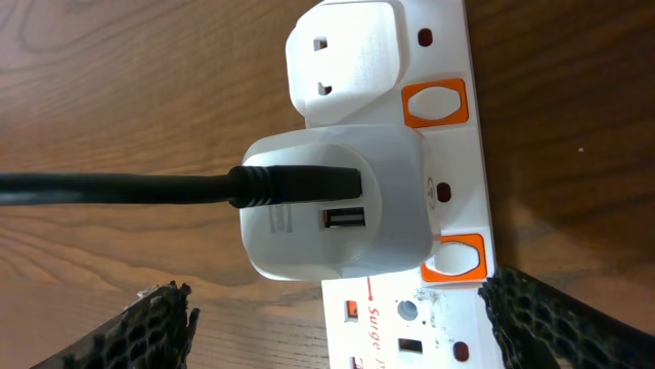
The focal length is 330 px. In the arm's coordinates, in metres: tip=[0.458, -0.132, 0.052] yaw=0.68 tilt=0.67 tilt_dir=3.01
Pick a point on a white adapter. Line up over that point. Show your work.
White adapter: pixel (329, 240)
Going straight down, the gripper lands at: (373, 275)
Gap right in the image ≈ -0.002 m
Gap up in the image ≈ 0.018 m
Image right, in the arm's axes = (cos(yaw), sin(yaw)) = (cos(0.68), sin(0.68)) = (0.778, 0.629)
Image up, in the arm's axes = (-sin(yaw), cos(yaw)) = (-0.629, 0.778)
Move = gap right × image right + gap up × image up = -0.002 × (0.778, 0.629) + 0.018 × (-0.629, 0.778) = (-0.013, 0.013) m
Target = tip + move = (0.458, -0.132) + (-0.013, 0.013) = (0.445, -0.119) m
Distance to move = √((-0.013)² + 0.013²) = 0.018 m
Lined up before the move (within 0.02 m)? 0.018 < 0.02, so yes
